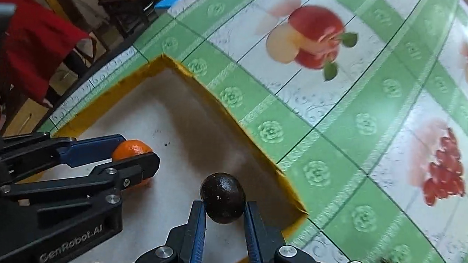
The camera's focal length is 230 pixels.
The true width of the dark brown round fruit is one inch.
